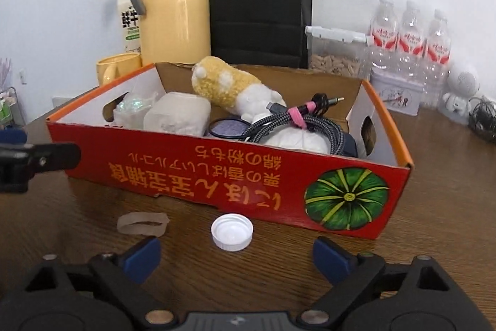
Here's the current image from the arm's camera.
From the viewpoint of this photo, the white cap near x=232, y=232 is 7.3in away.
The physical width of the white cap near x=232, y=232 comes out to 1.2in.
Between the box near x=223, y=169 and the white cap near x=232, y=232, the distance is 1.8in.
The brown table near x=452, y=240 sits 7.0in from the camera.
